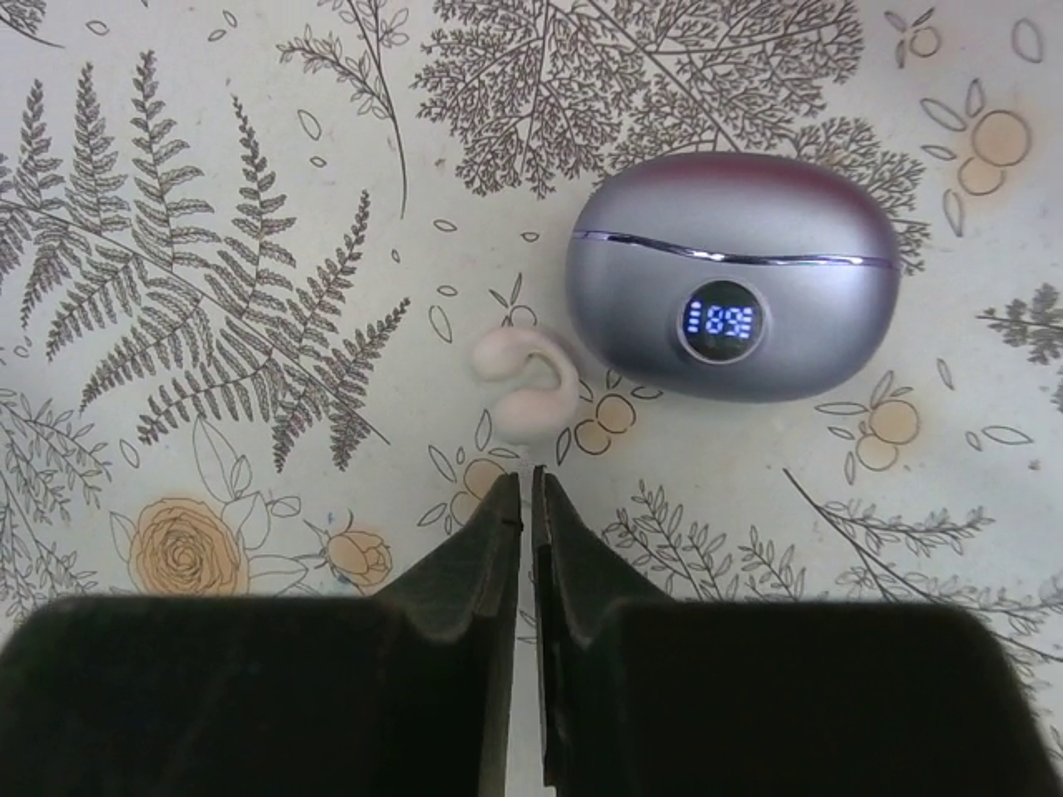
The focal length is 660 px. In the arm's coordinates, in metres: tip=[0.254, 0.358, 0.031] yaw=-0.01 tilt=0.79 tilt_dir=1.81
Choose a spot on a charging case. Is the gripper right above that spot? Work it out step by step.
Charging case: pixel (736, 278)
Spot straight below the gripper: (532, 483)
Error right in the picture: about 0.044 m
Error up in the picture: about 0.046 m
Picture right, in the arm's axes = (cos(yaw), sin(yaw)) = (cos(-0.01), sin(-0.01)) = (1.000, -0.010)
Picture up, in the arm's axes = (-sin(yaw), cos(yaw)) = (0.010, 1.000)
Move = error right * picture right + error up * picture up = 0.044 * (1.000, -0.010) + 0.046 * (0.010, 1.000) = (0.044, 0.046) m
Goal = tip + move = (0.254, 0.358) + (0.044, 0.046) = (0.298, 0.404) m
Distance to move = sqrt(0.044^2 + 0.046^2) = 0.064 m
Lined up (within 0.02 m)? 0.064 >= 0.02, so no
